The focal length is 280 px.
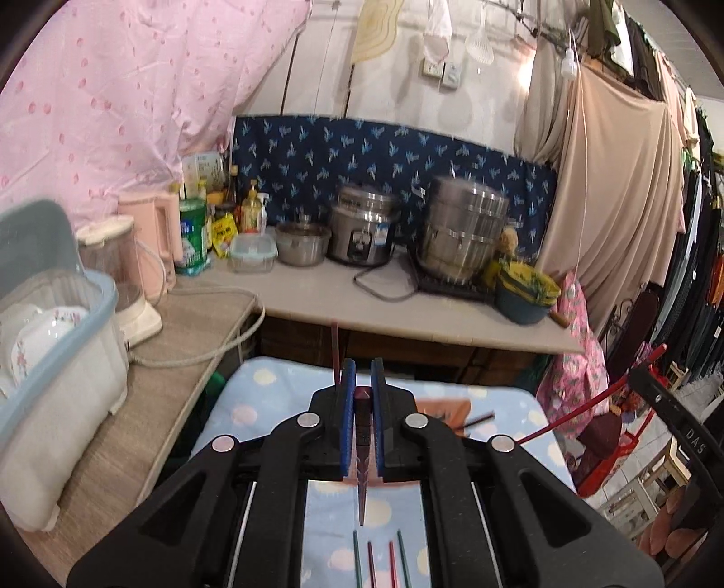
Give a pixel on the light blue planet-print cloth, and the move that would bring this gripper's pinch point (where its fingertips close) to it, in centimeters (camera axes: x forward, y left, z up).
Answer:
[253,407], offset (31.0, 19.5, -16.9)

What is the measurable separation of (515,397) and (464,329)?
24.5 centimetres

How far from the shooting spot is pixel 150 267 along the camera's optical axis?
0.501 meters

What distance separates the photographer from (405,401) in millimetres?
92

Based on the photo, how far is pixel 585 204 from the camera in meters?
0.871

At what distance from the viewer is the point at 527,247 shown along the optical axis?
1062mm

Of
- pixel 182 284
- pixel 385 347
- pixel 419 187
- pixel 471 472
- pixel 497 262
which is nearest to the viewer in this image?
pixel 471 472

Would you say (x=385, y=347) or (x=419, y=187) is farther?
(x=419, y=187)

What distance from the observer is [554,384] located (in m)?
0.846

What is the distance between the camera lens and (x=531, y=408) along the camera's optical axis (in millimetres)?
523

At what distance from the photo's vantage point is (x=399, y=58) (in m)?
0.896

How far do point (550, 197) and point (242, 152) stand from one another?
1394 millimetres

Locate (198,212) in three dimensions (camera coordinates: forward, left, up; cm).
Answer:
(65.6, 45.7, 22.6)

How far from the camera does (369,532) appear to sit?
27.8 centimetres

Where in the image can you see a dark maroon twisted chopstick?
(362, 470)

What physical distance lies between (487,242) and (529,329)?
0.324 m

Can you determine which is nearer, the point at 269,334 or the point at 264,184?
the point at 269,334

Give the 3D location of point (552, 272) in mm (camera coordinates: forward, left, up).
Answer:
(1075, -878, 99)

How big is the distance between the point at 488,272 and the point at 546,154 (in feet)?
2.211
